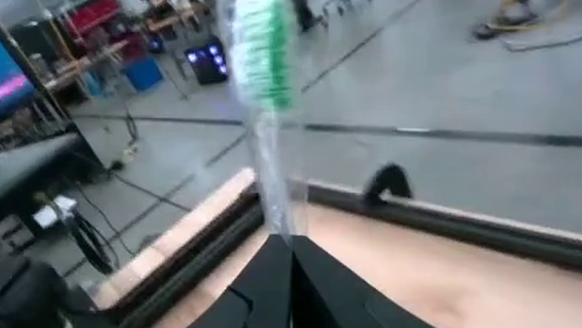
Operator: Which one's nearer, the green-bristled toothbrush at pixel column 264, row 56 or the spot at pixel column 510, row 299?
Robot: green-bristled toothbrush at pixel column 264, row 56
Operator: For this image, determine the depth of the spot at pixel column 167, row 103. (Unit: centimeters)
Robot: 502.2
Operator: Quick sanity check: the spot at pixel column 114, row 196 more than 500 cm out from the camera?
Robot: No
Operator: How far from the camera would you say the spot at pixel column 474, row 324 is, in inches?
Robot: 14.6
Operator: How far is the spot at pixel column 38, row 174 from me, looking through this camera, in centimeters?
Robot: 90.4
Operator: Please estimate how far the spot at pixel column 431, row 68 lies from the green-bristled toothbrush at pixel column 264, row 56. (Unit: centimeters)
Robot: 320.4
